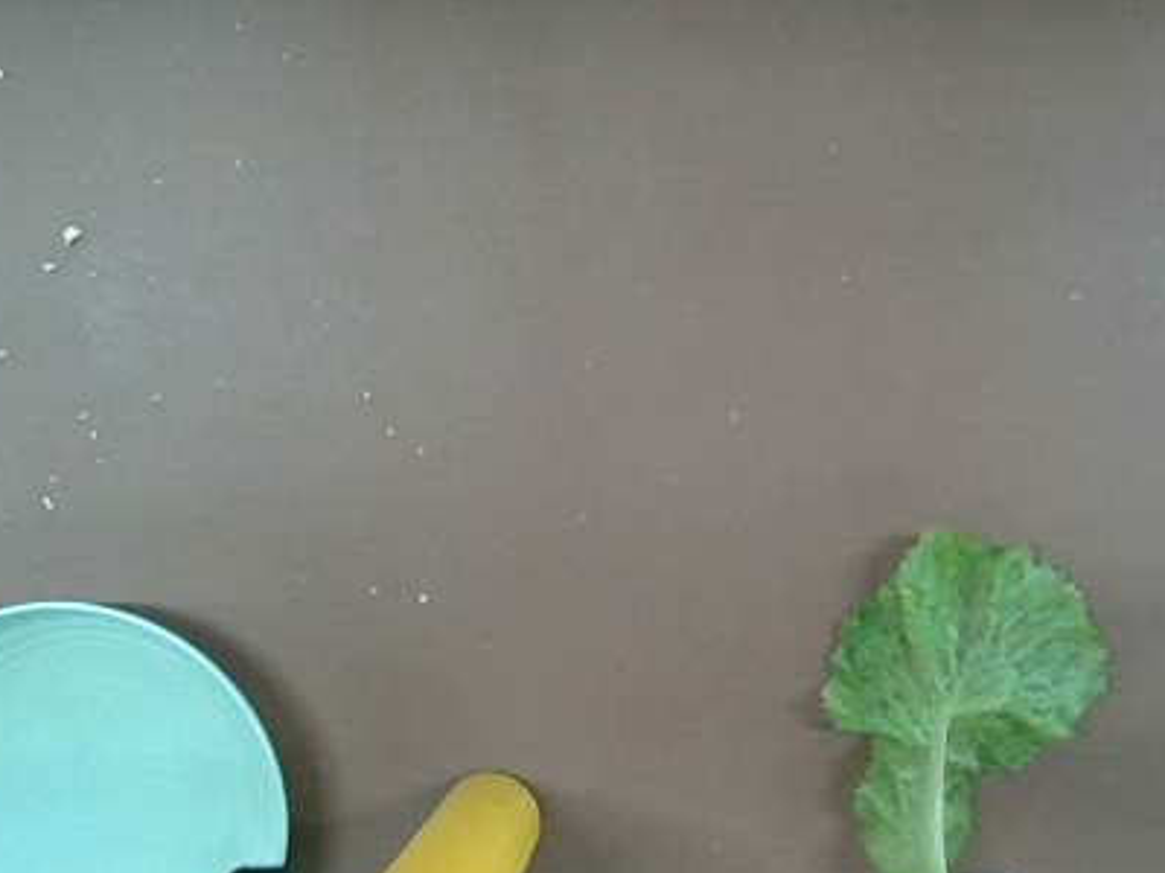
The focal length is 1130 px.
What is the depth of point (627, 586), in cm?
51.4
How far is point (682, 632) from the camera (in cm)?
51.5
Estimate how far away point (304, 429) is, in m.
0.51
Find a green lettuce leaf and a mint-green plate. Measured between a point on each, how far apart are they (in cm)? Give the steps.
Green lettuce leaf: pixel (971, 662), depth ≈ 49.5 cm
Mint-green plate: pixel (65, 775), depth ≈ 52.1 cm
Difference across the image ≈ 41.9 cm
Depth difference = 52.1 - 49.5 = 2.6 cm
Straight-line distance = √(difference across the image² + depth difference²) = √(41.9² + 2.6²) = 42.0 cm
